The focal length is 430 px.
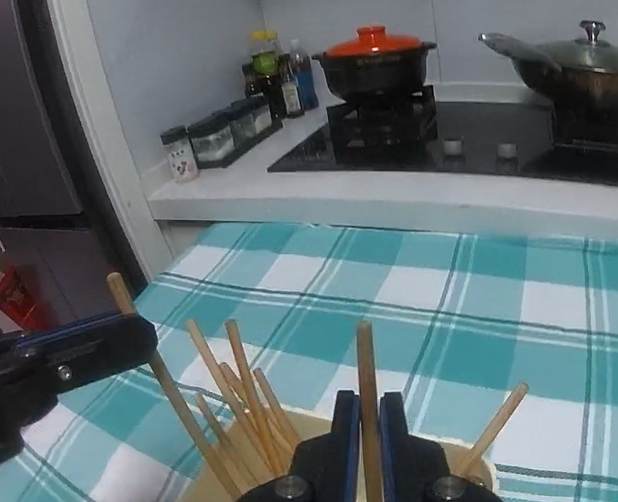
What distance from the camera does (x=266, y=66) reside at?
98.3 cm

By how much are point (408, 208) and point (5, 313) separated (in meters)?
1.674

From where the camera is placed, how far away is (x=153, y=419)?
0.395 metres

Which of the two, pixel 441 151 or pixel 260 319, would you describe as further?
pixel 441 151

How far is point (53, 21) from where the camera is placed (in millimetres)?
586

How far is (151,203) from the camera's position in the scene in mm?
799

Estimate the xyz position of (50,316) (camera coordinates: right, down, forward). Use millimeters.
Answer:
(-996, 222, 1399)

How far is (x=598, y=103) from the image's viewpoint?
0.515 meters

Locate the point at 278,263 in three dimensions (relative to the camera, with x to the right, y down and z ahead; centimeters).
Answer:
(-4.1, 1.7, 57.7)

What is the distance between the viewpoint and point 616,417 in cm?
26.6

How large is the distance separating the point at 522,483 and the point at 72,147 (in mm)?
880

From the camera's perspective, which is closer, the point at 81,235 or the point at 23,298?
the point at 81,235

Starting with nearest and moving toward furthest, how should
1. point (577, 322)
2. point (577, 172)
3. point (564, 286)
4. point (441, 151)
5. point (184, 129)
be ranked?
point (577, 322) < point (564, 286) < point (577, 172) < point (441, 151) < point (184, 129)

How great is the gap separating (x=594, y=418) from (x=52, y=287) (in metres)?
1.421

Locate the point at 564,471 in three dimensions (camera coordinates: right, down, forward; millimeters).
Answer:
(190, 165, 247)

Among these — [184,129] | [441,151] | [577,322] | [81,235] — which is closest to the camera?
[577,322]

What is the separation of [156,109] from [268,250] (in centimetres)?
43.9

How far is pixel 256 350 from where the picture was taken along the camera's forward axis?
0.448m

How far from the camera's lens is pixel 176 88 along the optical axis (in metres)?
0.847

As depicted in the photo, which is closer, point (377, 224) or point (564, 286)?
point (564, 286)

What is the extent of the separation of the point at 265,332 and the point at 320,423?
255 mm

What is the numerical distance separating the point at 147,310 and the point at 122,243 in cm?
30.9

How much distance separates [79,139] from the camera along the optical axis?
710 millimetres
